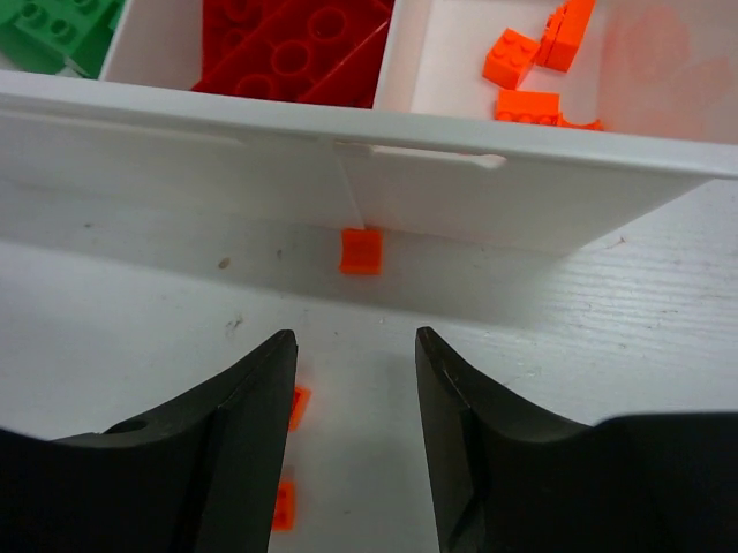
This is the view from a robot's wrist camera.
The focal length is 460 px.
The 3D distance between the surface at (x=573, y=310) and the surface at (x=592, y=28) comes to 4.8 inches.
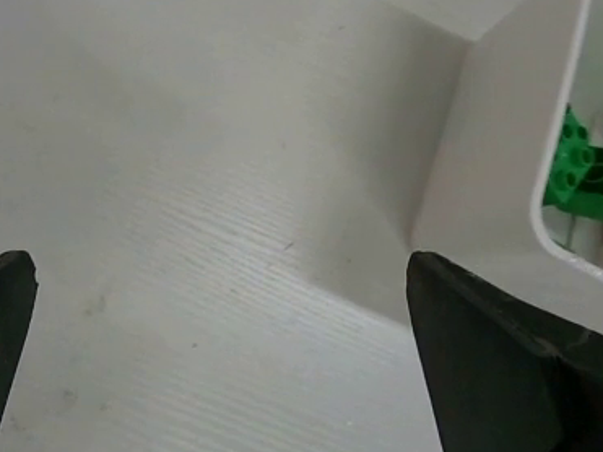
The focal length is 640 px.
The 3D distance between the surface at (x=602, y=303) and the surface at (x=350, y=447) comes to 4.6 inches.
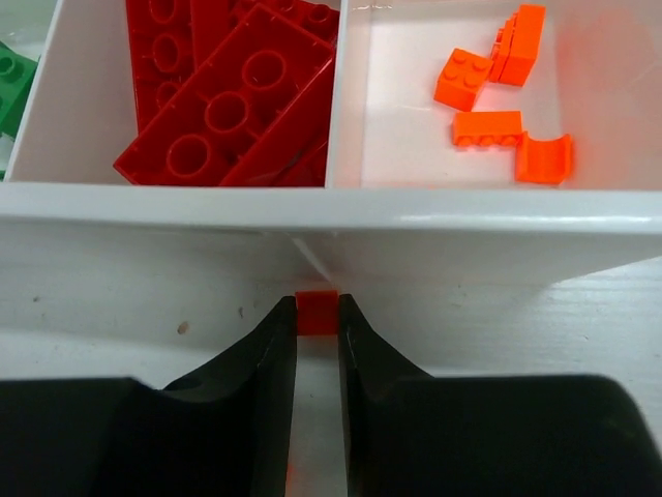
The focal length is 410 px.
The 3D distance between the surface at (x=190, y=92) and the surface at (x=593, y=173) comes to 5.0 inches.
